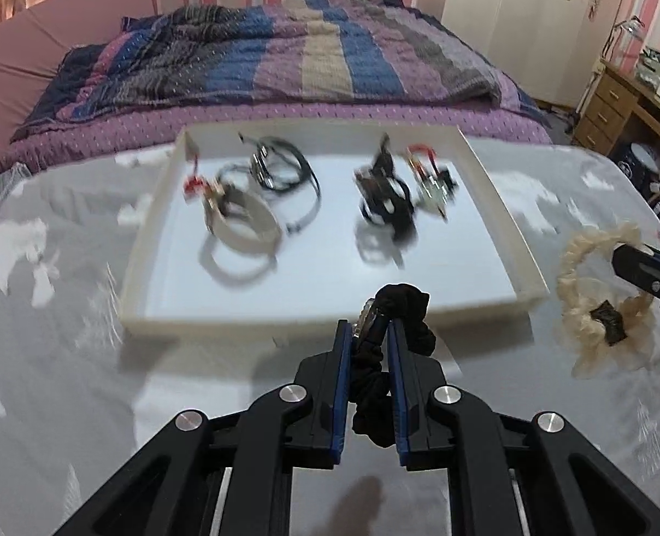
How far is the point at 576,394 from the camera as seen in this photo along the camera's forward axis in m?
0.211

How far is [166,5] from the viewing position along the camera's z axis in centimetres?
188.6

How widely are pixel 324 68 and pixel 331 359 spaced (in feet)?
3.784

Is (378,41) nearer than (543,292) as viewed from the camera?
No

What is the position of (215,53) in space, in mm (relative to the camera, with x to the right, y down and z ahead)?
(-495, -856, 1122)

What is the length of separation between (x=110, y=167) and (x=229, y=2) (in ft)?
8.584

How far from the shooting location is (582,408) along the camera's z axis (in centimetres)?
20.3

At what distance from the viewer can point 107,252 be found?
0.272 metres

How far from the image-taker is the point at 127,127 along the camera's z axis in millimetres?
895

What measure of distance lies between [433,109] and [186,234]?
3.120 feet

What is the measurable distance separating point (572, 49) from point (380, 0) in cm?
163.1

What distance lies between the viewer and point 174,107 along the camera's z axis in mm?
929

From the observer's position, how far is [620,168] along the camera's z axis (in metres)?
1.545

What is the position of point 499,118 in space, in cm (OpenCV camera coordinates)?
(57.8, -51.5, 97.7)

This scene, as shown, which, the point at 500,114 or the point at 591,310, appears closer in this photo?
the point at 591,310

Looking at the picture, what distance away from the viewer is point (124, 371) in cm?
21.2

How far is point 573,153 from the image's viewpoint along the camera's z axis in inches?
16.81

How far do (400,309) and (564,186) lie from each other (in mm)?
403

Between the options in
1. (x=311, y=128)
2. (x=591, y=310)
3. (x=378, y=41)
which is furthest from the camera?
(x=378, y=41)

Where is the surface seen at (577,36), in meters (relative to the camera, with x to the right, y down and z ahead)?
(1.912, -1.836, 1.649)

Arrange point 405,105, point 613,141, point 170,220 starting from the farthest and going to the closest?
1. point 613,141
2. point 405,105
3. point 170,220

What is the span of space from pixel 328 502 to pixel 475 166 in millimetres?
341
